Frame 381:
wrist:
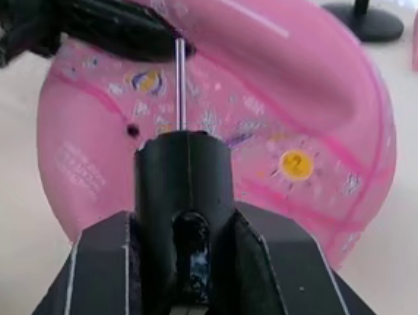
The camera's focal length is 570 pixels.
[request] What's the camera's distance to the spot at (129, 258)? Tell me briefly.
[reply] The camera is 79 mm from the spot at (129, 258).
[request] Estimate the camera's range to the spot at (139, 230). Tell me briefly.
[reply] It's roughly 93 mm from the lens.
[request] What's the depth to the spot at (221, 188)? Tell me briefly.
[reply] The depth is 94 mm.
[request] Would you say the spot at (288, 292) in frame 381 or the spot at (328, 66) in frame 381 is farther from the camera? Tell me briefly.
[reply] Probably the spot at (328, 66) in frame 381.
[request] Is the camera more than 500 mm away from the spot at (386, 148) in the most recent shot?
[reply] no
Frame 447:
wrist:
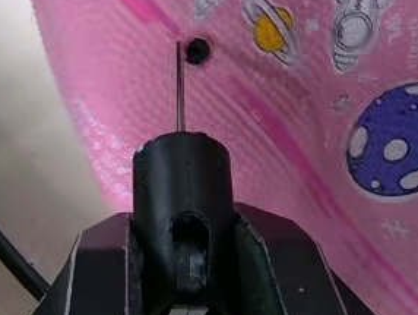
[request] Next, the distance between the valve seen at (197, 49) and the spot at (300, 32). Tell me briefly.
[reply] 23 mm
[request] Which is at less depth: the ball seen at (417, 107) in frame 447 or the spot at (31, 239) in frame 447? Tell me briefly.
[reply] the ball seen at (417, 107) in frame 447
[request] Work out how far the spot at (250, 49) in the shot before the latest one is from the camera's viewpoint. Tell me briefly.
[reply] It's roughly 251 mm from the lens.
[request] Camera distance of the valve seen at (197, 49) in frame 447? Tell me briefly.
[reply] Maybe 131 mm.
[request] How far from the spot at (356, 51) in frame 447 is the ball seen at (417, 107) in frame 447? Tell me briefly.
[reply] It comes to 17 mm.
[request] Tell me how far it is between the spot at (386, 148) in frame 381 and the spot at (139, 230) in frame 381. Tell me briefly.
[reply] About 169 mm apart.
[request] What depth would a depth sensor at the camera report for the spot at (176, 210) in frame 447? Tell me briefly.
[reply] Depth: 90 mm.
